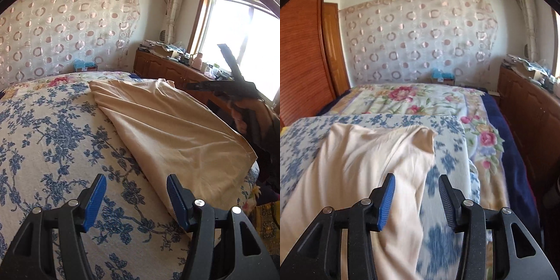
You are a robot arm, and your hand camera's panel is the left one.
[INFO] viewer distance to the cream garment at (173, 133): 0.218 metres
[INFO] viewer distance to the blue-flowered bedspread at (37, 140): 0.166 metres
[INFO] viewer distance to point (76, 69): 1.469 metres
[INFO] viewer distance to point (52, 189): 0.122 metres
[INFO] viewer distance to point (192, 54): 1.523 metres
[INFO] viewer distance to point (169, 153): 0.181 metres
